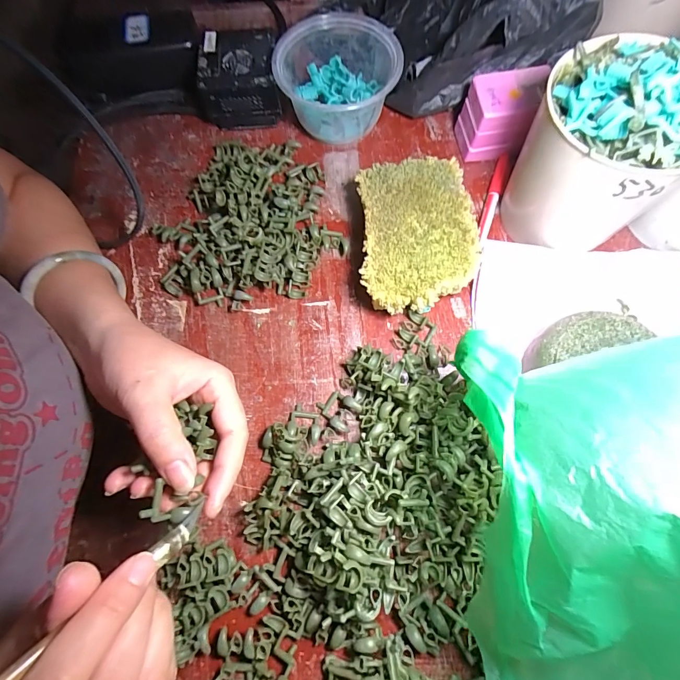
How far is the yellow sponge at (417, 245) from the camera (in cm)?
32.7
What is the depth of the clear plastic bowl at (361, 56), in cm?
36.6
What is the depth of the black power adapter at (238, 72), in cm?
38.3
